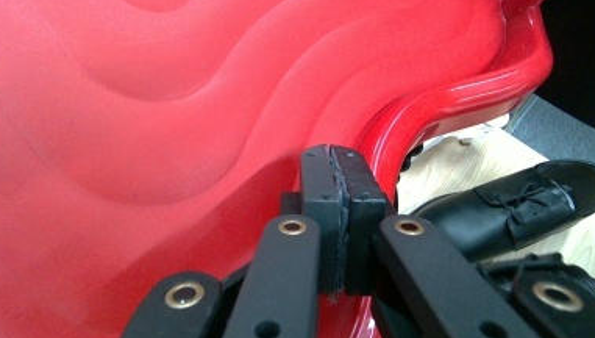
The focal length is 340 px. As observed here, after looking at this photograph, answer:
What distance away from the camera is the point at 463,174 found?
50.8 centimetres

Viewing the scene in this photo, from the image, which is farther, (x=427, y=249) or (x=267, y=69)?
(x=267, y=69)

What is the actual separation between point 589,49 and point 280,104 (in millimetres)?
1475

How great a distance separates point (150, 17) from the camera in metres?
0.108

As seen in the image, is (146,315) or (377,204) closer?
(146,315)

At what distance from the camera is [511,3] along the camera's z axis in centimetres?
18.7

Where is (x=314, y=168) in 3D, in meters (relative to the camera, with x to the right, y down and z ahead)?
(0.005, 0.000, 0.099)

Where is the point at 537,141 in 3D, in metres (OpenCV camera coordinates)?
(0.990, -0.113, 1.391)

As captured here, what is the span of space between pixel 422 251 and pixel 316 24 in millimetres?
107

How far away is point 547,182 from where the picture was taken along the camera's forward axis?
0.404 metres

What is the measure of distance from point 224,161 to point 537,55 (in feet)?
0.507

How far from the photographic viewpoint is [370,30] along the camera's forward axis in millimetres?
153

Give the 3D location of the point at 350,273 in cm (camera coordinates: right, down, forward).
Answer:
(1.4, 2.7, 8.9)

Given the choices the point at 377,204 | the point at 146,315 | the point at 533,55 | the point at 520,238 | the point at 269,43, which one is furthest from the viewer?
the point at 520,238

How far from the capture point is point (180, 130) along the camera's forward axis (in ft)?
0.385

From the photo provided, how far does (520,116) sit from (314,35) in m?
1.641

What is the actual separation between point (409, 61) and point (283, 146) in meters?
0.076

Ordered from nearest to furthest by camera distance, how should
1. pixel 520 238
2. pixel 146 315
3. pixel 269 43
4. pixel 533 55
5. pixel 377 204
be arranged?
pixel 146 315, pixel 377 204, pixel 269 43, pixel 533 55, pixel 520 238

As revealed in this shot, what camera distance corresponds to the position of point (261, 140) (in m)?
0.132

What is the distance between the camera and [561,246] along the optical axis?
0.461 metres

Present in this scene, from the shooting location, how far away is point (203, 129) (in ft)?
0.397

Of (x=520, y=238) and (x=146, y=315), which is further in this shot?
(x=520, y=238)

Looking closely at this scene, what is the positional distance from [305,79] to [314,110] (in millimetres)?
13
